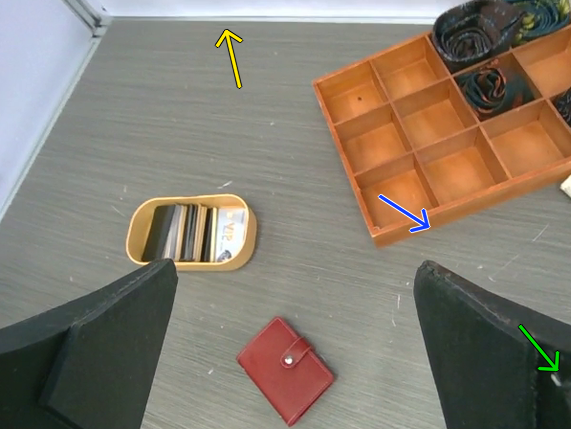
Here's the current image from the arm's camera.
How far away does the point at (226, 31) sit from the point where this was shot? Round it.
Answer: 31 in.
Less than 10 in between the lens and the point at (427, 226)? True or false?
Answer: False.
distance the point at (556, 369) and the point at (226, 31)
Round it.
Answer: 32 in.
